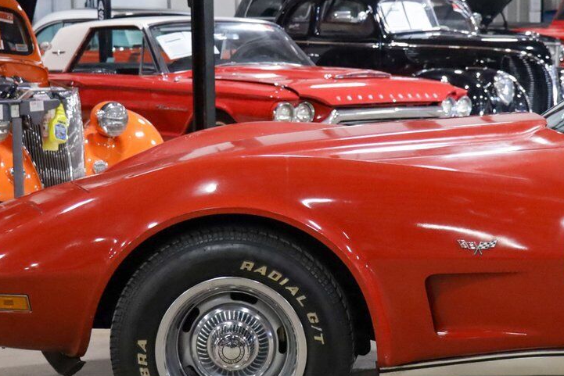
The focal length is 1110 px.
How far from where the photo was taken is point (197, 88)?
6.43 meters

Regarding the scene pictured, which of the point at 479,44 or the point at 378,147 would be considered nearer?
the point at 378,147

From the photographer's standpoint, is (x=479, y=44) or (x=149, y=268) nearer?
(x=149, y=268)

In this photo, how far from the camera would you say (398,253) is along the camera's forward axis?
10.3 feet

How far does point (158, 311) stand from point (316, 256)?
48 cm

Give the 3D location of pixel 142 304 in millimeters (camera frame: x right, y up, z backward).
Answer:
(-397, -333, -3198)

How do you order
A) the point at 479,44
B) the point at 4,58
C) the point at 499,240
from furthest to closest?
the point at 479,44, the point at 4,58, the point at 499,240

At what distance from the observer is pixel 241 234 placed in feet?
10.6

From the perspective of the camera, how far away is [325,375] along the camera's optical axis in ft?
10.5

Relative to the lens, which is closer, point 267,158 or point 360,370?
point 267,158

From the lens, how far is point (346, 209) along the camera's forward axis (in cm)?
318

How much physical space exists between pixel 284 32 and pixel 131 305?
20.6 feet

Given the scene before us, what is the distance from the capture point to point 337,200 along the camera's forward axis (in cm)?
319

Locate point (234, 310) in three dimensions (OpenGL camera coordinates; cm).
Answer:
(-14, -36, -326)

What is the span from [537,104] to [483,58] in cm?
62

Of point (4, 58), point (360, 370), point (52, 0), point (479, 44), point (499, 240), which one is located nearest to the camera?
point (499, 240)

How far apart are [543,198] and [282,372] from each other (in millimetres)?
914

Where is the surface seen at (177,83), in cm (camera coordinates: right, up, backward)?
(-76, 76, -821)

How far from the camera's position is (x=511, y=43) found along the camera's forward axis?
9889 millimetres

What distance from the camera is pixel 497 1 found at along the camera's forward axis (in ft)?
47.7

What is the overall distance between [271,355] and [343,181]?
555mm

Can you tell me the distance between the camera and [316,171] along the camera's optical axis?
10.7 feet

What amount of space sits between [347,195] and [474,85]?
21.0ft
